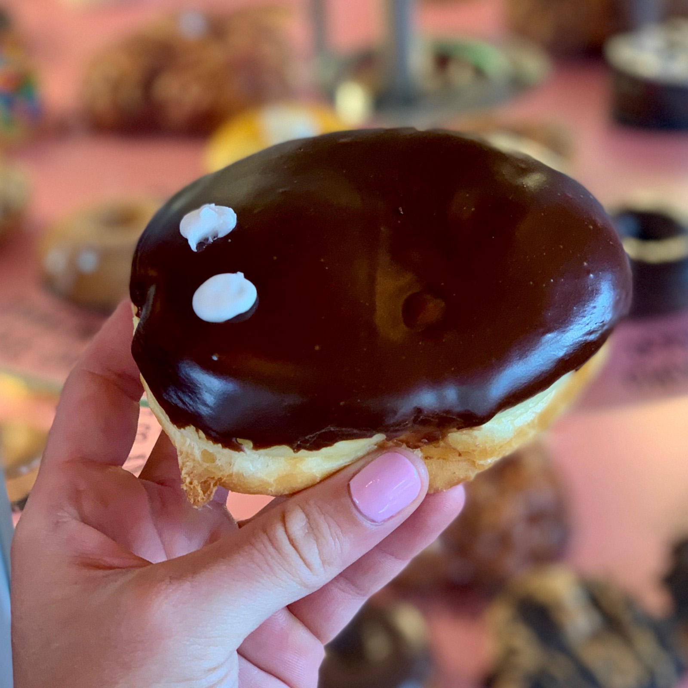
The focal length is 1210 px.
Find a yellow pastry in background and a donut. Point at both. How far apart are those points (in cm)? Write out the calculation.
Yellow pastry in background: pixel (268, 130), depth ≈ 62.1 cm
Donut: pixel (368, 308), depth ≈ 31.0 cm
Difference in the image plane ≈ 11.0 cm
Depth difference = 62.1 − 31.0 = 31.1 cm
Straight-line distance = √(difference in the image plane² + depth difference²) = √(11.0² + 31.1²) = 33.0 cm
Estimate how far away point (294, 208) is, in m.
0.323
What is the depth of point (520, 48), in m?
0.767
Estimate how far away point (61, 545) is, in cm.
33.5
